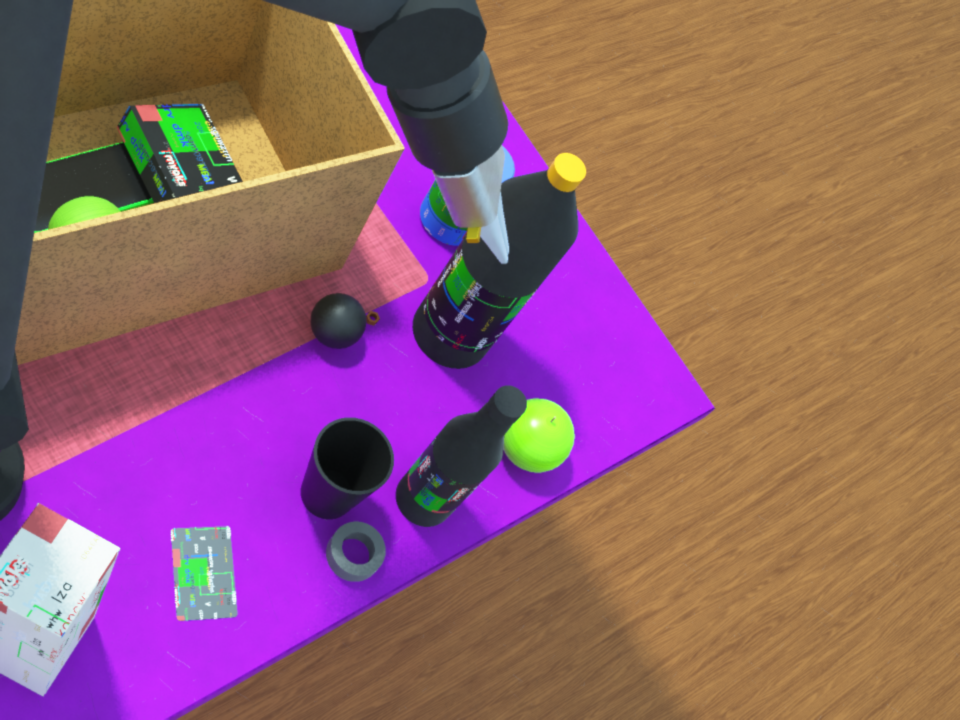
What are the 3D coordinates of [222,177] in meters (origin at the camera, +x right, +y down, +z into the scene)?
(-0.263, -0.187, 1.299)

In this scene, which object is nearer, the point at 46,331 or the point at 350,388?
the point at 46,331

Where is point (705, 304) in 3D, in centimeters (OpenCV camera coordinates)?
(44.0, -10.8, 247.9)

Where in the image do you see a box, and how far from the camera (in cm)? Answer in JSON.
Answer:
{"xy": [48, 595], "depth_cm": 91.3}

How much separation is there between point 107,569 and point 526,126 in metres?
1.733

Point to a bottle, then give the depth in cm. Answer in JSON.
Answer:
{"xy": [492, 286], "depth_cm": 120.7}

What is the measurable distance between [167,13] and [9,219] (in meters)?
0.589

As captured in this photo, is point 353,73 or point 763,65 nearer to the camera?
point 353,73

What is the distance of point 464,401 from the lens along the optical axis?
1.333m

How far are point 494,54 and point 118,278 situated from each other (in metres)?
1.596

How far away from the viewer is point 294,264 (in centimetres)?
128.1

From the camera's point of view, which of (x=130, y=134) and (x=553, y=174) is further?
(x=130, y=134)

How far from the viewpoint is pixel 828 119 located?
2861 mm

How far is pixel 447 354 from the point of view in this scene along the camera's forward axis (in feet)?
4.338

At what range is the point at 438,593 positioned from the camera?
6.575 feet

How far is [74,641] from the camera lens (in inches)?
40.86

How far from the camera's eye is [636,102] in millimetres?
2664

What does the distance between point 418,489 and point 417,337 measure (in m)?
0.201

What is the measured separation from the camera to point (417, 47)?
76.6cm
